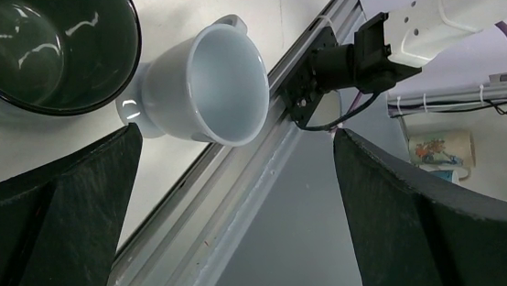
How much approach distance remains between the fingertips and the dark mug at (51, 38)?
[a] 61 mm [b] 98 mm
[b] 98 mm
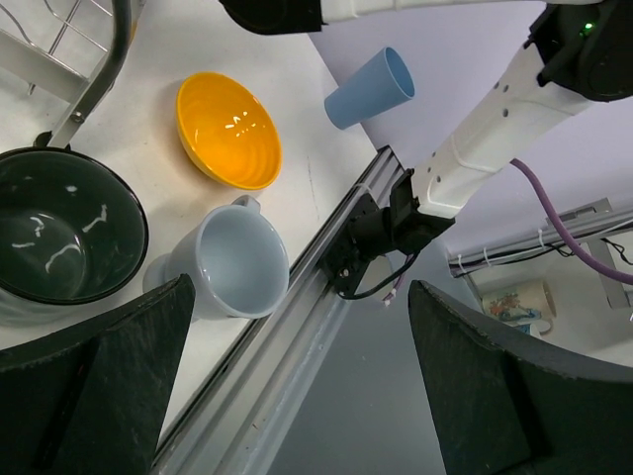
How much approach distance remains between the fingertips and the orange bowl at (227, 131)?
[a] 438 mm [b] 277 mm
[b] 277 mm
